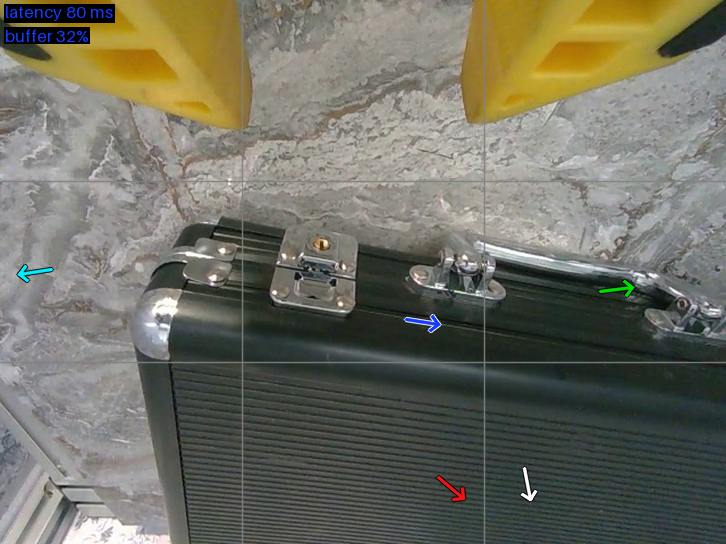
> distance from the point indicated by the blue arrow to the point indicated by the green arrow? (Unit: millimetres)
96
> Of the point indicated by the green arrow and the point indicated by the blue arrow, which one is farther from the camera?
point indicated by the green arrow
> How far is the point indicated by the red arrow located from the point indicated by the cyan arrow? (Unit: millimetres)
225
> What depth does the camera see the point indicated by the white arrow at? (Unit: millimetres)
188
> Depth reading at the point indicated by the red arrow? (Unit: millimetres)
188
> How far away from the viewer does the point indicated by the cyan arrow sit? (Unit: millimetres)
204
